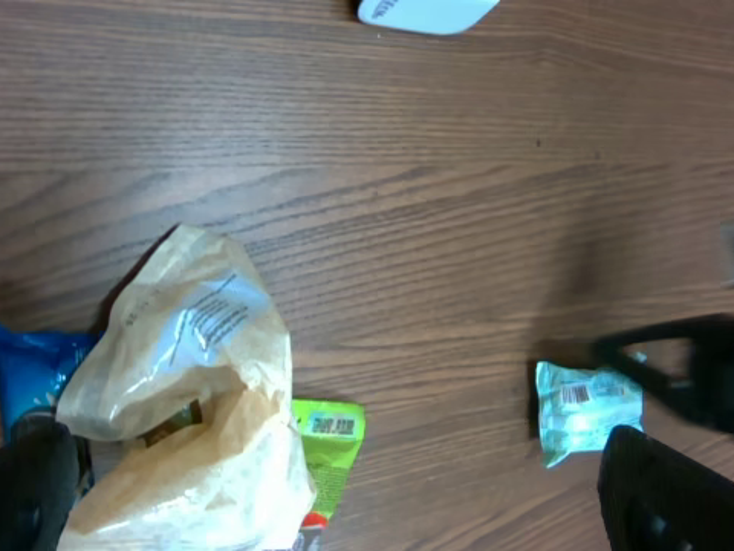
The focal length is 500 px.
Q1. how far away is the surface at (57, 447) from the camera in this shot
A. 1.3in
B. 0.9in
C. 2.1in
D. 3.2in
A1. D

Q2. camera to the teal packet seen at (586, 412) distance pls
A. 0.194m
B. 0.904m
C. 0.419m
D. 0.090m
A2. C

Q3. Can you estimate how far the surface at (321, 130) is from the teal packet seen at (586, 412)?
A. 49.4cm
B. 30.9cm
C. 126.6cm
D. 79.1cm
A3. B

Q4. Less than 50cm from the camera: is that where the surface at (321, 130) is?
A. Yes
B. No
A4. A

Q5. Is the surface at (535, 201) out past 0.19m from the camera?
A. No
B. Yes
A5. B

